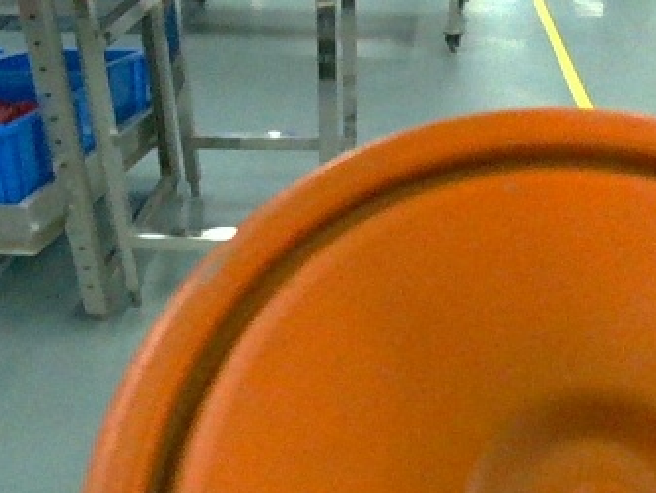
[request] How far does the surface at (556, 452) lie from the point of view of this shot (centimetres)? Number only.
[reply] 7.9
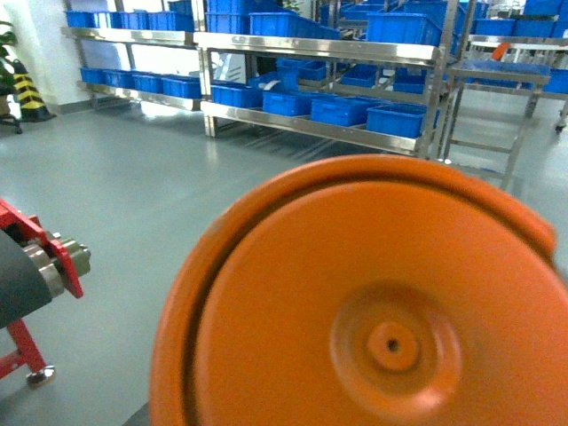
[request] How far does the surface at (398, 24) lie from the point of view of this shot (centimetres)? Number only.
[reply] 207.6
